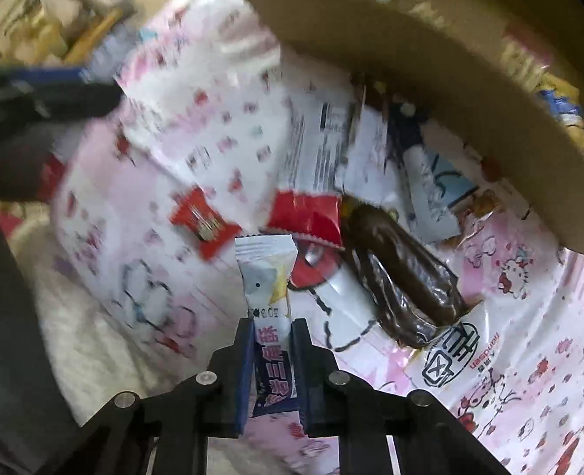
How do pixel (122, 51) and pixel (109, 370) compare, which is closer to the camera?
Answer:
pixel (122, 51)
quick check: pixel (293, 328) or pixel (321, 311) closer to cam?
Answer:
pixel (293, 328)
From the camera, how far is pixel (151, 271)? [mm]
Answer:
167
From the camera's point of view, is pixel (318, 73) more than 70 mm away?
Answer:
yes
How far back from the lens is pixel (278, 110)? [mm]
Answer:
172
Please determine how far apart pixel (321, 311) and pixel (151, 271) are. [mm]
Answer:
116
